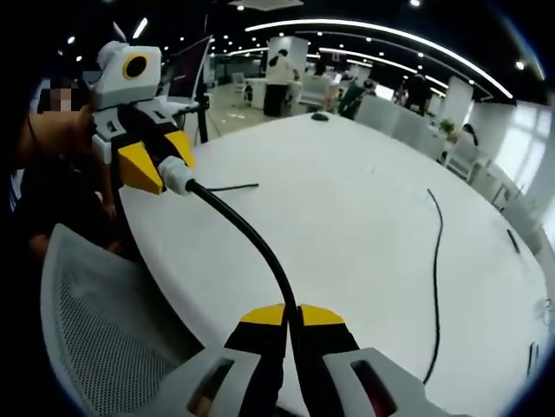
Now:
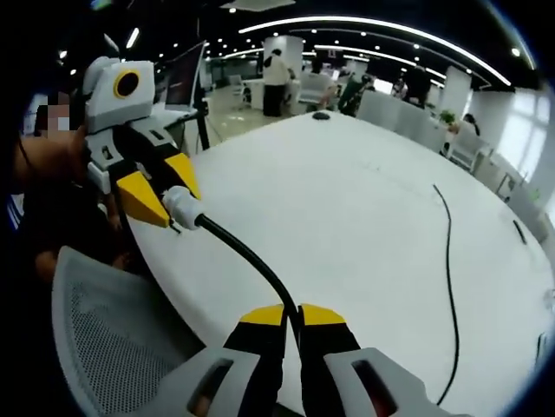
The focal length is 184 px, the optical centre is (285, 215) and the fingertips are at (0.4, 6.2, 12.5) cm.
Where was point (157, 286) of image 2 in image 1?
[149, 274]
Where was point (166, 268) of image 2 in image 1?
[159, 259]
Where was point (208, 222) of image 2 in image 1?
[198, 187]
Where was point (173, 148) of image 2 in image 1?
[173, 127]
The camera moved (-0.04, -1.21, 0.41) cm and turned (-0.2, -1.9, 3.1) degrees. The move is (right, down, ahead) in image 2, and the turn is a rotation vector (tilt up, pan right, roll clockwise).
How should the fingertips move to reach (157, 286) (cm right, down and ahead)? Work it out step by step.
Match in image 1: (149, 274)
Lens distortion: too large to triangulate
Depth by eye ≈ 24.2 cm
Right of the camera ≈ -22.0 cm
Down from the camera ≈ 12.2 cm
Offset = (right, down, depth) - fingertips = (-22.0, 12.2, 24.2) - (0.4, 6.2, 12.5) = (-22.4, 6.0, 11.7) cm
Would the fingertips close on that exact spot? no
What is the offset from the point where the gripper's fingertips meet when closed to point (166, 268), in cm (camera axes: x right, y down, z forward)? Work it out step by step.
Match in image 1: (159, 259)
Lens distortion: too large to triangulate
Depth by eye ≈ 25.1 cm
Right of the camera ≈ -20.0 cm
Down from the camera ≈ 8.9 cm
Offset = (right, down, depth) - fingertips = (-20.0, 8.9, 25.1) - (0.4, 6.2, 12.5) = (-20.4, 2.7, 12.6) cm
Would the fingertips close on that exact spot? no
